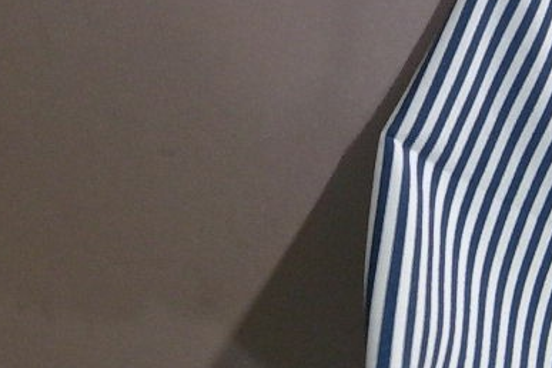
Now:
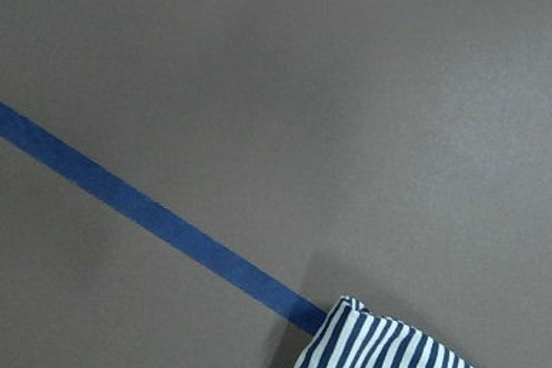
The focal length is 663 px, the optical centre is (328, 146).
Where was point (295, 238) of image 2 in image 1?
out of view
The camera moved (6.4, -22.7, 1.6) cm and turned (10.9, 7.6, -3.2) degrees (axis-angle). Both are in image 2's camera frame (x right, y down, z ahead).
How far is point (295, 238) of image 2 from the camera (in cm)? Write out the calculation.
Match in image 1: out of view, so can't triangulate
Estimated depth ≈ 25.4 cm
